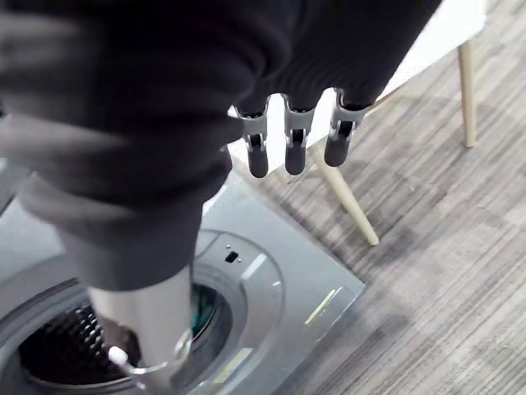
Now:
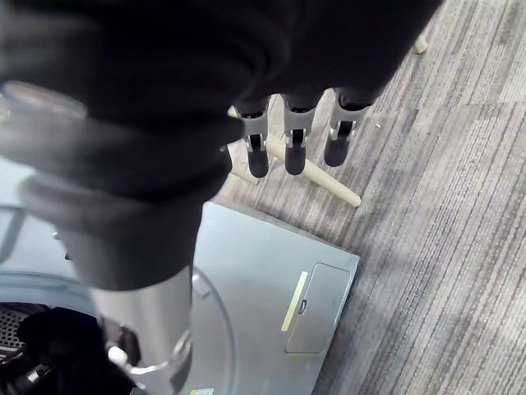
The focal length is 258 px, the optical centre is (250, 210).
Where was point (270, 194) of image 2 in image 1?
[298, 200]
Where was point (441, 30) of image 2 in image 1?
[490, 137]
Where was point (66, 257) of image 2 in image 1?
[226, 256]
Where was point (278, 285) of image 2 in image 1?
[316, 294]
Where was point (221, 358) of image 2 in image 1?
[267, 330]
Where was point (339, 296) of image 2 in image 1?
[343, 308]
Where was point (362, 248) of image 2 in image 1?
[367, 277]
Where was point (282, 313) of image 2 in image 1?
[310, 312]
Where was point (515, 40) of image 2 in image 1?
out of view
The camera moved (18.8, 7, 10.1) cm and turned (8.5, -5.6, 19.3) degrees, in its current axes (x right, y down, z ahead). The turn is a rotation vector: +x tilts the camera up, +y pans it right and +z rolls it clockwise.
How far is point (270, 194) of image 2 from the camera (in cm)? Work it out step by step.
Match in image 1: (298, 200)
Lens distortion: small
Without the rotation = (298, 200) rotated by (-8.5, 5.6, -19.3) degrees = (325, 218)
Disparity in x = 325 - 270 = 55 px
Pixels from centre = 325 - 250 = 75 px
Depth = (focal length × move right - pixels from centre × move ahead) / disparity = (258 × 18.8 - 75 × 10.1) / 55 = (4850.4 - 757.5) / 55 = 4092.9 / 55 = 74.4 cm
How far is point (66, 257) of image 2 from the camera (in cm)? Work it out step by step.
Match in image 1: (226, 256)
Lens distortion: small
Without the rotation = (226, 256) rotated by (-8.5, 5.6, -19.3) degrees = (274, 297)
Disparity in x = 274 - 66 = 208 px
Pixels from centre = 274 - 250 = 24 px
Depth = (focal length × move right - pixels from centre × move ahead) / disparity = (258 × 18.8 - 24 × 10.1) / 208 = (4850.4 - 242.4) / 208 = 4608 / 208 = 22.2 cm
